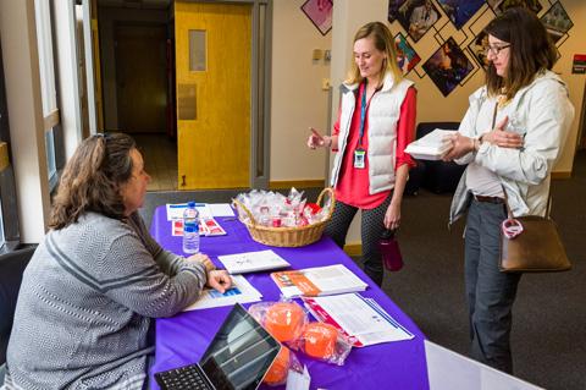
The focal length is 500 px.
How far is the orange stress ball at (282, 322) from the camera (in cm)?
126.1
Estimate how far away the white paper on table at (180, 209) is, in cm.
231.6
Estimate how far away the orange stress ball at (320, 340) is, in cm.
119.8
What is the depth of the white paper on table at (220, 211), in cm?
234.2
